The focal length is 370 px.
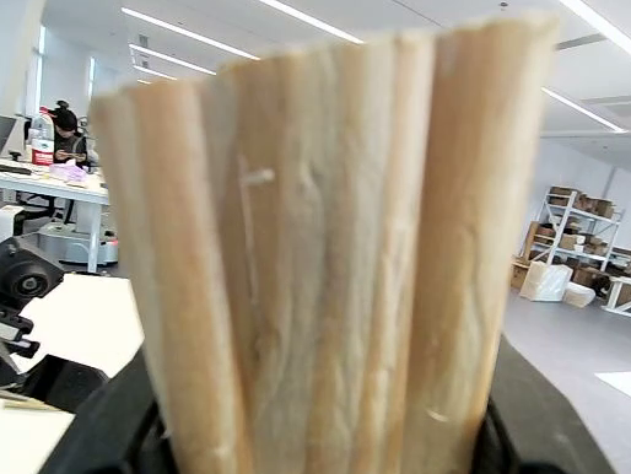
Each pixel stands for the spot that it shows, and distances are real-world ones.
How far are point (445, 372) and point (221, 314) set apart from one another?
3.6 cm

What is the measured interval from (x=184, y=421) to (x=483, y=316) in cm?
4.9

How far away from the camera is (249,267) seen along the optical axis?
0.056 m

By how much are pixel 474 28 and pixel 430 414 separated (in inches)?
2.14

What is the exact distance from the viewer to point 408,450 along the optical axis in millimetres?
58

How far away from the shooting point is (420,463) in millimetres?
58

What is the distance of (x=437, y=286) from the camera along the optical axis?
0.055 metres

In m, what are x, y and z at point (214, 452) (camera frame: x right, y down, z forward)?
(-0.016, 0.034, 0.057)

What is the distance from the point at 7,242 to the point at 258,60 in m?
0.302

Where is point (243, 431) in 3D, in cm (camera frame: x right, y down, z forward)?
(-1.2, 3.2, 5.9)

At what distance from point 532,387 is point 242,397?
4.8 centimetres

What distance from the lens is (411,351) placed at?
56 mm

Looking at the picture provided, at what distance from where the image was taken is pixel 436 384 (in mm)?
56

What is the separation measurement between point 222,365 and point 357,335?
0.022 meters

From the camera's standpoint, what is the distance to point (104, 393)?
0.062 m

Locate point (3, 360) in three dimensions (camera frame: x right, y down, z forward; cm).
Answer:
(-16.7, 6.6, 19.6)

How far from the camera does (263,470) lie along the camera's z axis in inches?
2.36

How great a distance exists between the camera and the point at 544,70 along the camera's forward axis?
50mm
